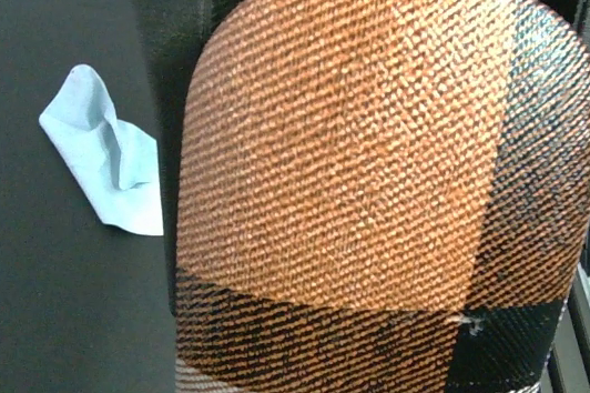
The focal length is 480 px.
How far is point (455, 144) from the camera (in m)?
0.062
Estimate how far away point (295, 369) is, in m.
0.068
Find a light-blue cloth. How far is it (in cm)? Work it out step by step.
Position in the image: (105, 147)
Endpoints: (75, 178), (145, 133)
Apparent size = √((145 − 75)² + (178 − 133)²) = 83 px
Actual size ≈ 6.2 cm
Distance from the camera = focal length × actual size / apparent size = 480 × 6.2 / 83 = 35.9 cm
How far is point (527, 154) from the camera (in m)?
0.063
